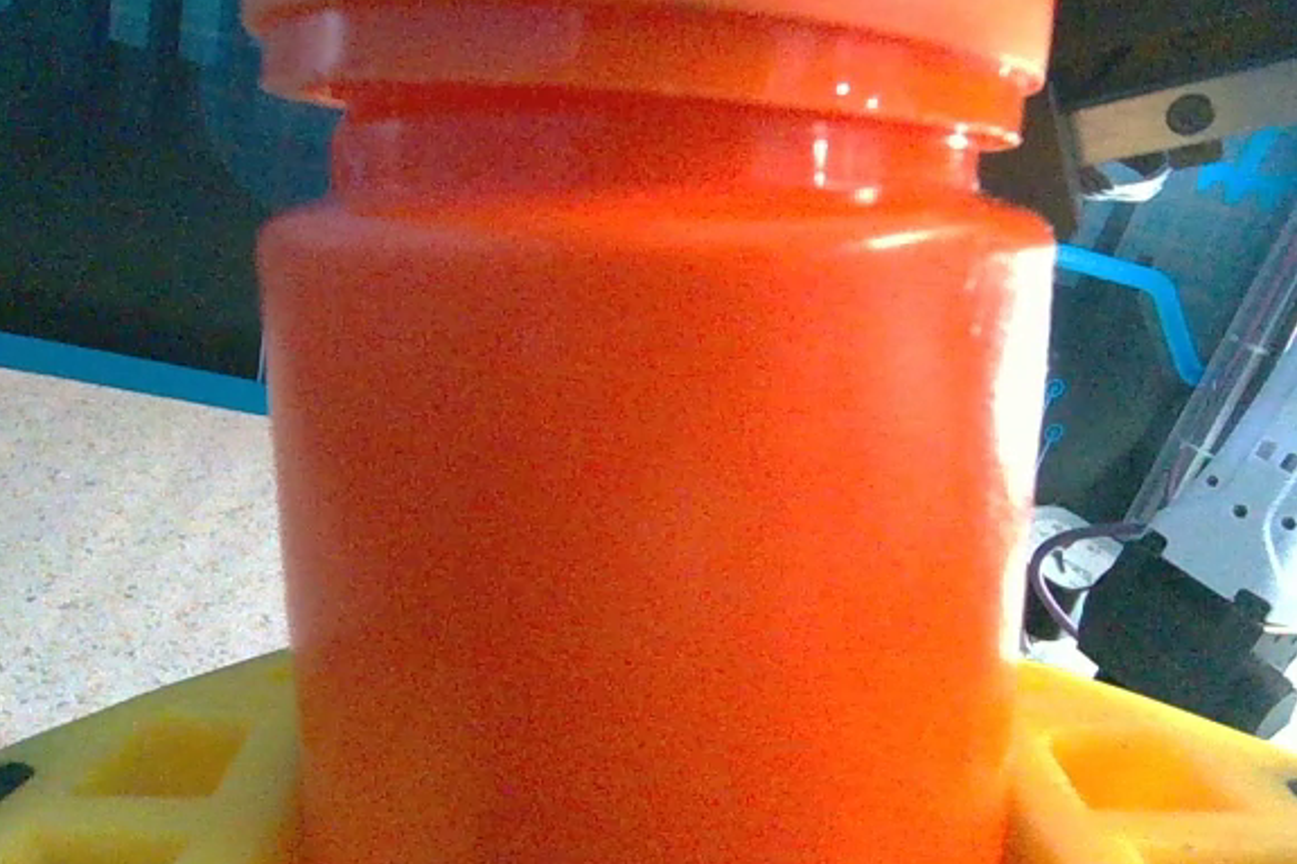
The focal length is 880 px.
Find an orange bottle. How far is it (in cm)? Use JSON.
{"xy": [655, 316], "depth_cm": 4.8}
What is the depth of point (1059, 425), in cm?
75.4
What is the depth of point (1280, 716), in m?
0.390
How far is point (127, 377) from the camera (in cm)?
62.2
